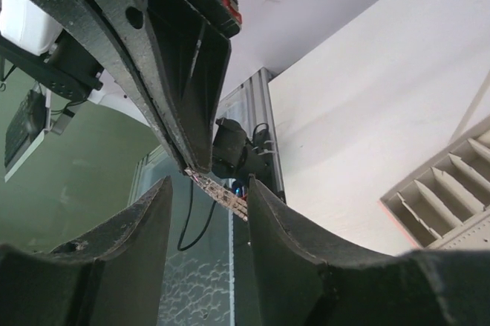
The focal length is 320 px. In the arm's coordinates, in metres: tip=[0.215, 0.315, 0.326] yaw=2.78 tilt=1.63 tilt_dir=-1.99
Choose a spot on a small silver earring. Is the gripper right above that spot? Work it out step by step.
Small silver earring: at (215, 190)
Going straight down, the gripper lands at: (456, 319)
Offset right in the image ~ -0.014 m
Offset up in the image ~ 0.012 m
Image right, in the arm's axes = (cos(yaw), sin(yaw)) = (cos(2.78), sin(2.78)) = (-0.935, 0.354)
Image up, in the arm's axes = (-sin(yaw), cos(yaw)) = (-0.354, -0.935)
Move = offset right * image right + offset up * image up = -0.014 * (-0.935, 0.354) + 0.012 * (-0.354, -0.935) = (0.009, -0.016) m
Goal = tip + move = (0.215, 0.315) + (0.009, -0.016) = (0.224, 0.299) m
Length of the move = sqrt(0.009**2 + (-0.016)**2) = 0.018 m
Lined up (within 0.02 m)? 0.018 < 0.02, so yes
